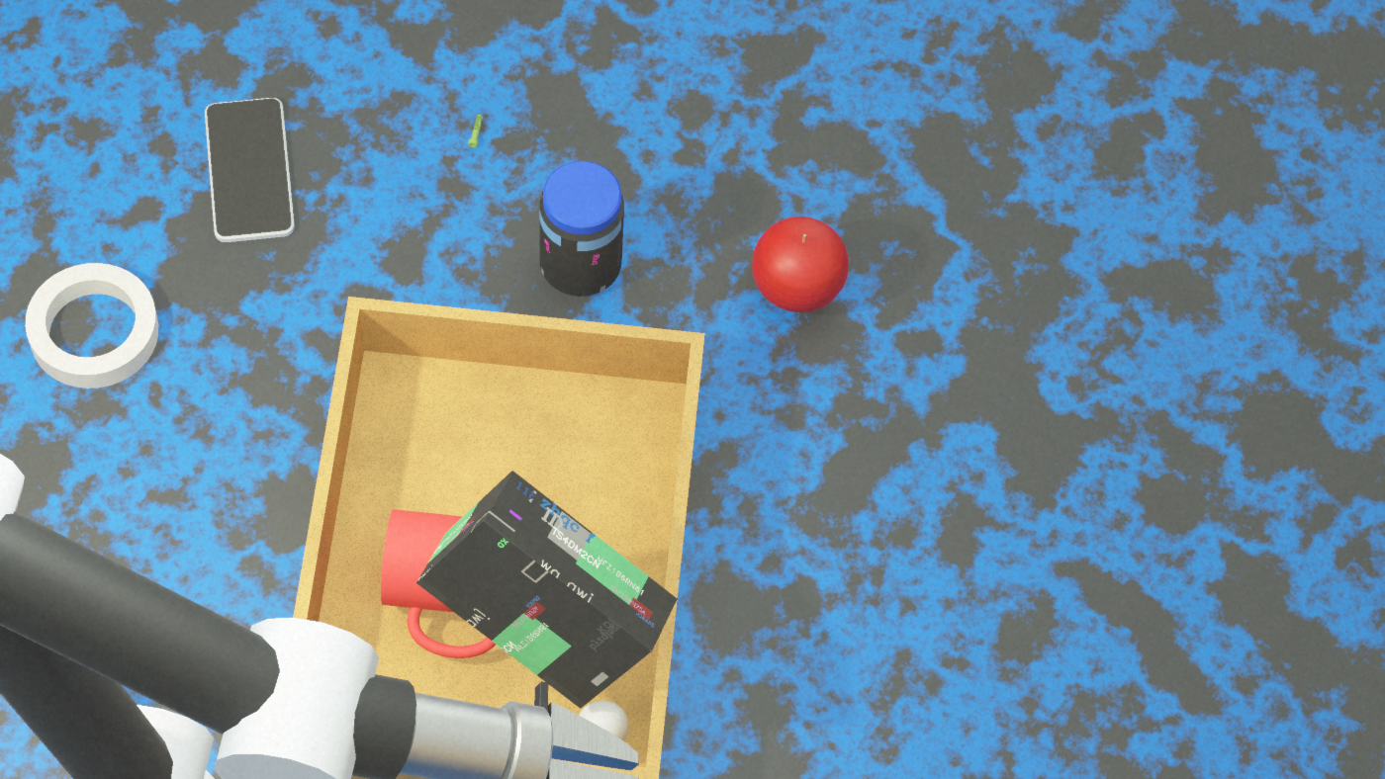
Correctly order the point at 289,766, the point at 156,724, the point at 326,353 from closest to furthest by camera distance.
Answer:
the point at 289,766
the point at 156,724
the point at 326,353

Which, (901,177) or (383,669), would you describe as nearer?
(383,669)

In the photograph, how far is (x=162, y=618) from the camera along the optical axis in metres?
1.828

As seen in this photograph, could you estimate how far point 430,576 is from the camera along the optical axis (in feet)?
7.352

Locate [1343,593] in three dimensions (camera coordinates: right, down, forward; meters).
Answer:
(0.545, 0.171, 2.417)

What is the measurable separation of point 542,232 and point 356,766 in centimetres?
69.6

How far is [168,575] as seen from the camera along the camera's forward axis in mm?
2375

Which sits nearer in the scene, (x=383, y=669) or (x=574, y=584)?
(x=574, y=584)

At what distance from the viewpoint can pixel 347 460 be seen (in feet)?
7.969

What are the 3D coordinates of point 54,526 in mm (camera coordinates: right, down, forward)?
(-527, 113, 2391)

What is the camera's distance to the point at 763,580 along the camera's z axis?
2.397 metres

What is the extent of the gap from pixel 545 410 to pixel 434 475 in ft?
0.365

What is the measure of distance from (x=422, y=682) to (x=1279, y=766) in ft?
2.286

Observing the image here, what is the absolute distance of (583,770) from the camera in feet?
6.398

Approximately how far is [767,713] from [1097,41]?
29.22 inches

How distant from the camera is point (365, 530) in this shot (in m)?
2.399

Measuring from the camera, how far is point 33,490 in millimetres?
2405
